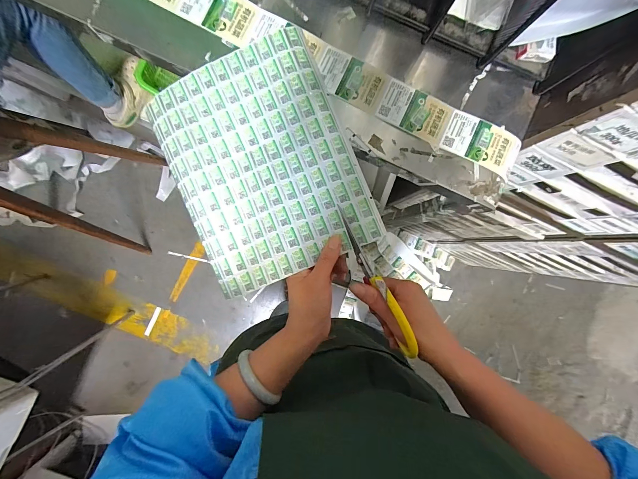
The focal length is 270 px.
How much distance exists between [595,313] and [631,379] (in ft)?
1.438

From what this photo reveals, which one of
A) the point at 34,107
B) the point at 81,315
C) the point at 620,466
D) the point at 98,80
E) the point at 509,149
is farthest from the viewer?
the point at 81,315

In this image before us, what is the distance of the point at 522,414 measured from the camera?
28.5 cm

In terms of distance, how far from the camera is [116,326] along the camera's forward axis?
3.915 feet

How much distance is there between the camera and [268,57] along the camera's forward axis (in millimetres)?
333

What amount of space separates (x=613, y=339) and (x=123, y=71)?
8.014ft

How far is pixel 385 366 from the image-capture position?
0.378m

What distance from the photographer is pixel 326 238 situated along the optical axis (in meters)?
0.346

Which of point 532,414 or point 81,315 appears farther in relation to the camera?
point 81,315

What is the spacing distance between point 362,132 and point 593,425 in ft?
6.589

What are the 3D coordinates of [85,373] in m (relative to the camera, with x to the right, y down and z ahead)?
(-1.003, 0.576, 1.179)

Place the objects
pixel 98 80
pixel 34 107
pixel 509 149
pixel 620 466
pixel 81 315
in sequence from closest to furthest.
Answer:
pixel 620 466 → pixel 509 149 → pixel 98 80 → pixel 34 107 → pixel 81 315

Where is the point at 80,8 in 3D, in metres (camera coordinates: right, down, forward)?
(-0.286, -0.278, 0.331)

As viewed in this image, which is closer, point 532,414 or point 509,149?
point 532,414

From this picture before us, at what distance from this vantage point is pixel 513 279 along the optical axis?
1.387 metres

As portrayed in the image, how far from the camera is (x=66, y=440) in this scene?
1.089 metres

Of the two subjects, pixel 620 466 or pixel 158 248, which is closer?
pixel 620 466

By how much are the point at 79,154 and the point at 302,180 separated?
1.341 metres

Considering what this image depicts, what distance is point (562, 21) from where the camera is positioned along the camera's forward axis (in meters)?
0.305

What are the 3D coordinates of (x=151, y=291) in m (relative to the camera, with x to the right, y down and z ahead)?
(-0.759, 0.237, 1.248)

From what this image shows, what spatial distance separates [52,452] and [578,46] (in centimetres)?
182.9

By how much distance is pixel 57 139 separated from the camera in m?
0.775

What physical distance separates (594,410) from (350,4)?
209.8 centimetres
